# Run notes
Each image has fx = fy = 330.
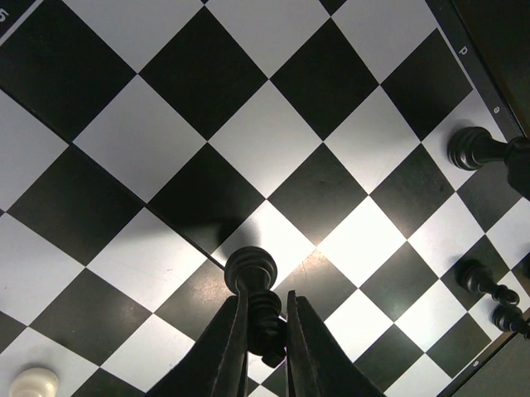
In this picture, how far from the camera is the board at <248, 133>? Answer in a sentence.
I'd estimate 11.9 cm.
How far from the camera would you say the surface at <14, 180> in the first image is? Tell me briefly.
Close to 10.6 cm.
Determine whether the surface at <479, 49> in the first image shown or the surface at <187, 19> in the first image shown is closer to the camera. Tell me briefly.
the surface at <187, 19> in the first image shown
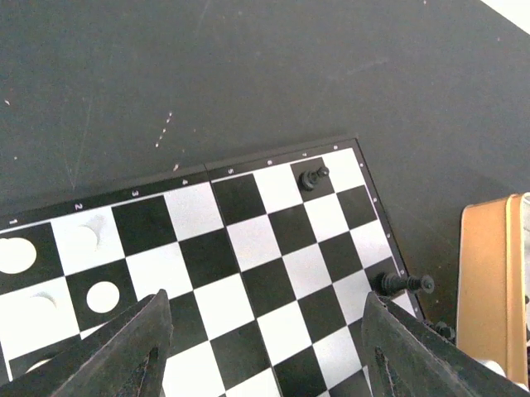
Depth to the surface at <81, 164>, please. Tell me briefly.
20.5 cm, roughly.
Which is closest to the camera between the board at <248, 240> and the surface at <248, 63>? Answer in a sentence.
The board at <248, 240> is in front.
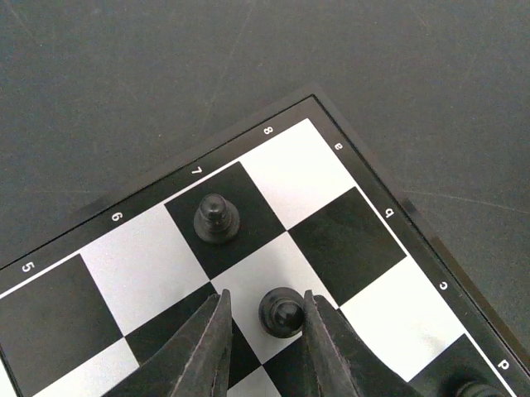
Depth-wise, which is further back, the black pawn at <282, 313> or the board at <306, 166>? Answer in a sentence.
The more distant is the board.
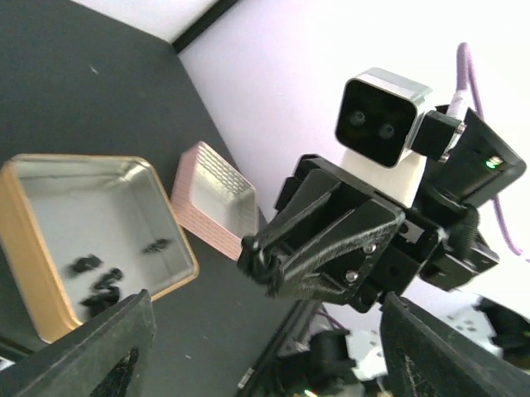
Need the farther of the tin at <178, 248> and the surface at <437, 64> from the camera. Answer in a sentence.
The surface at <437, 64> is farther.
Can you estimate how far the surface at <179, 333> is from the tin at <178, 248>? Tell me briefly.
approx 11.4 cm
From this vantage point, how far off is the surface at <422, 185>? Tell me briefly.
About 23.8 cm from the camera.
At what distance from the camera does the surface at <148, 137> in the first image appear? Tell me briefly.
Roughly 11.2 cm from the viewpoint.
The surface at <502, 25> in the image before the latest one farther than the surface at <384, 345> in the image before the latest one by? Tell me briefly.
6.5 cm farther.
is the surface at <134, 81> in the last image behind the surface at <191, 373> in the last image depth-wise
Yes
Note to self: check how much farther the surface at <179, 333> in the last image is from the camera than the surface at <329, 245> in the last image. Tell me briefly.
Just about 28.7 cm.
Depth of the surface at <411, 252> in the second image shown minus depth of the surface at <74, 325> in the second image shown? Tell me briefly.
Around 12.5 cm, I think.
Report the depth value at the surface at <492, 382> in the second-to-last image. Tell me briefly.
About 10.7 cm from the camera.
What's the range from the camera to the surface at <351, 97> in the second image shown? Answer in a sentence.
It's about 31.2 cm away.
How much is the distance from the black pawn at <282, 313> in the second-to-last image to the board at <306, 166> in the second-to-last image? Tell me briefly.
5.7 cm
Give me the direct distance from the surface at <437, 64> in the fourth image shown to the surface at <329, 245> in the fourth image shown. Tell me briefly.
Around 68.1 cm.
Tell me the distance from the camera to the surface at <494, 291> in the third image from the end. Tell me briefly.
Close to 27.3 cm.
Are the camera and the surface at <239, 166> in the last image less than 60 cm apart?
No
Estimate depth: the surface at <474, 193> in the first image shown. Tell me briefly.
Depth: 15.1 cm.
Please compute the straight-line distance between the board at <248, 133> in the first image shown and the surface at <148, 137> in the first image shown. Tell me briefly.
Estimated: 3.5 cm.
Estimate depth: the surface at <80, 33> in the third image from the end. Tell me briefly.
Maybe 22.6 cm.
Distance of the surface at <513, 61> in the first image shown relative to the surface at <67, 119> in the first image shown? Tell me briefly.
Straight line: 19.6 cm.
